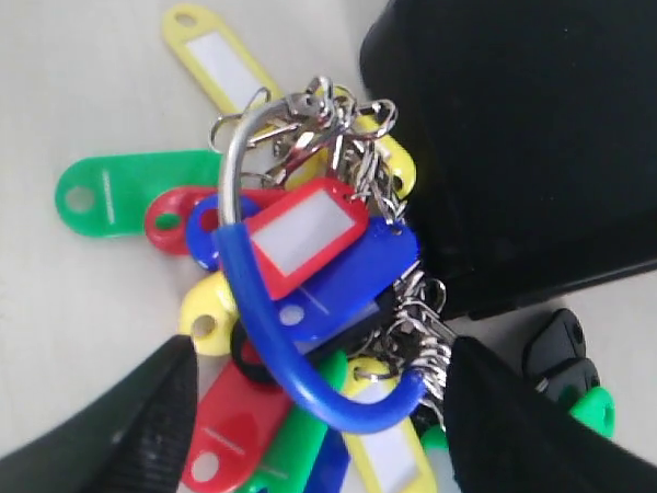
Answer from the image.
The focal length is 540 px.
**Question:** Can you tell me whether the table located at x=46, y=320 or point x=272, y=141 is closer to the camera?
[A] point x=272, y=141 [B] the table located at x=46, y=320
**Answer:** [B] the table located at x=46, y=320

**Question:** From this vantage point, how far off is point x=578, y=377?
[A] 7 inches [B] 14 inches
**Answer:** [A] 7 inches

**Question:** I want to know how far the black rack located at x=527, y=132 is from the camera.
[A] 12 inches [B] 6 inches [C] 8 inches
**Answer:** [B] 6 inches

